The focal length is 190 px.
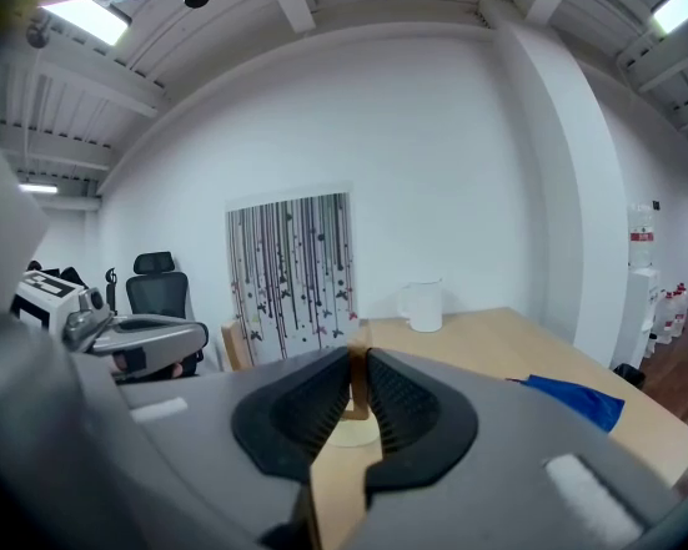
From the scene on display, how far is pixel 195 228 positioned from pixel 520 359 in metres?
1.937

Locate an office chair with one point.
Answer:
[159,273]

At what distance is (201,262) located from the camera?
1.236 metres

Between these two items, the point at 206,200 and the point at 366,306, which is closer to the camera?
the point at 366,306

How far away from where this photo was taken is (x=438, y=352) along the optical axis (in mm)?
598

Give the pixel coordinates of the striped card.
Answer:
[289, 273]

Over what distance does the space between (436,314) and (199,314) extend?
167.5cm

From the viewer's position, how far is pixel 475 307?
86.6cm

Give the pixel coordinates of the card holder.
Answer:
(358, 388)

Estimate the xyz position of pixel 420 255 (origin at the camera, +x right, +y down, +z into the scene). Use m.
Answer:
(0.383, -0.098, 0.895)

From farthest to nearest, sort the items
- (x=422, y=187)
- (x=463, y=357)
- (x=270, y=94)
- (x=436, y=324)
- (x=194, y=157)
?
(x=194, y=157), (x=270, y=94), (x=422, y=187), (x=436, y=324), (x=463, y=357)

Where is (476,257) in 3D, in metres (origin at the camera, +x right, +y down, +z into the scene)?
(0.673, -0.079, 0.826)

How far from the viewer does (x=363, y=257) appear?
3.175 feet

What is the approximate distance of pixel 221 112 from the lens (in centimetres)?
101.2

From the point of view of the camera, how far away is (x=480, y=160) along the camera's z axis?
727 mm

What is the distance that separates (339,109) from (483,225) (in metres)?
1.030

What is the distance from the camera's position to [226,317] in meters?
1.250

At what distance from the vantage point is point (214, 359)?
138.3cm

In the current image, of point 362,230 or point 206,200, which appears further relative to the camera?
point 206,200

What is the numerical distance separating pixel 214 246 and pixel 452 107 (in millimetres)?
1731
